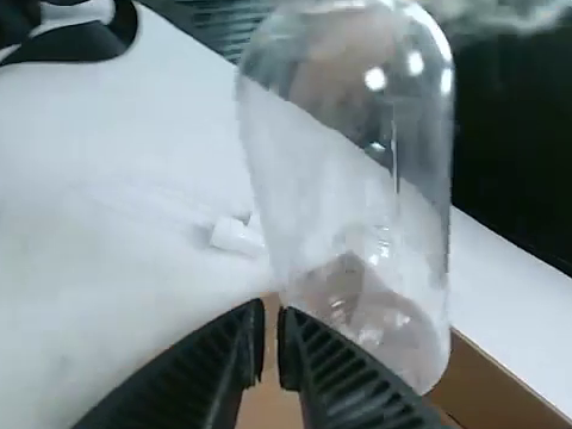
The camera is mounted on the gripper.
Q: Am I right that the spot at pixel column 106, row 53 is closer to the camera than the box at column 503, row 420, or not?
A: no
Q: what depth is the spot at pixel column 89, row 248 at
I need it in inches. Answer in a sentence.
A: In camera coordinates, the spot at pixel column 89, row 248 has a depth of 13.2 inches.
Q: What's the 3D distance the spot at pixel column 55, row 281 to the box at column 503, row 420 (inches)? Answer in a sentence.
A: The direct distance between the spot at pixel column 55, row 281 and the box at column 503, row 420 works out to 10.5 inches.
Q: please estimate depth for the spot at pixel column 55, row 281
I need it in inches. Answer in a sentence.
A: The z-distance from the camera to the spot at pixel column 55, row 281 is 12.3 inches.
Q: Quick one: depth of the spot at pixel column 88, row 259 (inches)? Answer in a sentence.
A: The spot at pixel column 88, row 259 appears at a camera distance of 13.0 inches.
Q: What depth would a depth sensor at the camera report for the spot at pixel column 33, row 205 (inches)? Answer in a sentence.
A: The distance from the camera to the spot at pixel column 33, row 205 is 13.8 inches.
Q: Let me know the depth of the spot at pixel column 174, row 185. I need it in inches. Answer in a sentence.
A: The distance between the lens and the spot at pixel column 174, row 185 is 15.9 inches.
